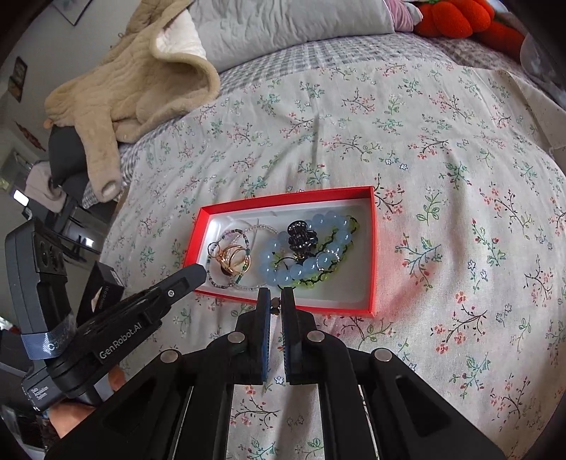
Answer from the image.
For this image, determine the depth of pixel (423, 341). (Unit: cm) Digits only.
13.3
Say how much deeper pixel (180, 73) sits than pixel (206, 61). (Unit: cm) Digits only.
14.6
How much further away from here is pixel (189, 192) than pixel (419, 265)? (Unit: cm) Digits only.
18.4
